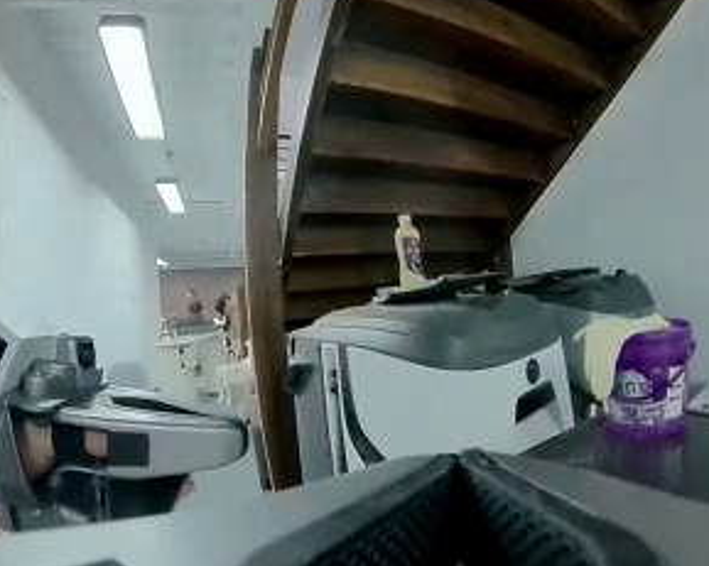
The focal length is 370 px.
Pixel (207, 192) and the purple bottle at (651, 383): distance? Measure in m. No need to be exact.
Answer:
Somewhere around 4.6 metres.
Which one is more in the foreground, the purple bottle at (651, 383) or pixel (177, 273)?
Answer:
The purple bottle at (651, 383), by the look of it.
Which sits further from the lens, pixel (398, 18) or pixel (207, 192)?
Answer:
It would be pixel (207, 192).
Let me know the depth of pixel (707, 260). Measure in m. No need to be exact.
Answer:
Roughly 1.0 metres.
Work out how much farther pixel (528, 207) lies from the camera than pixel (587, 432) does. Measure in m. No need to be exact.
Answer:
Around 1.3 metres, I think.
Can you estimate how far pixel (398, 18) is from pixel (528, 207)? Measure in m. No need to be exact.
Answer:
Best guess: 1.2 metres.
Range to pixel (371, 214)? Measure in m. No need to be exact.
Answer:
About 1.7 metres.
